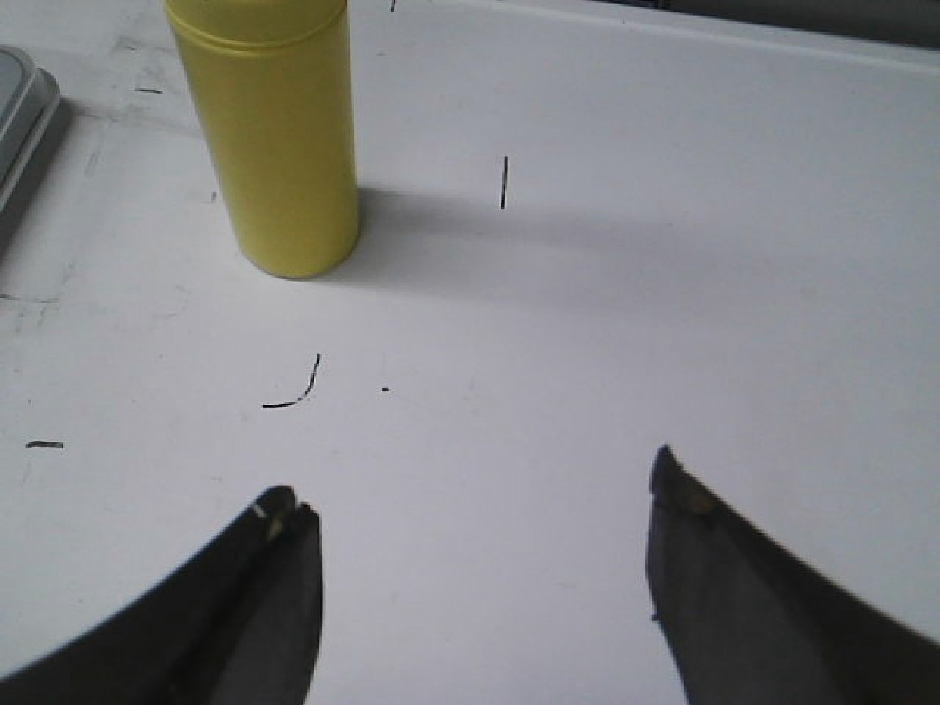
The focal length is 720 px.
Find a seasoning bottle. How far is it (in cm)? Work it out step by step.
Pixel: (272, 140)
Opposite edges: (208, 141), (353, 132)
Span in the image = √((353 − 208)² + (141 − 132)²) = 145 px
Actual span ≈ 5.8 cm
Depth = focal length × actual span ÷ span in the image = 720 × 5.8 ÷ 145 = 28.8 cm
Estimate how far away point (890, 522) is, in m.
0.334
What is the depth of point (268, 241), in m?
0.341
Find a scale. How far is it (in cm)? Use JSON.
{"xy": [22, 124], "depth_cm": 36.0}
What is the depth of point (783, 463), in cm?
34.4
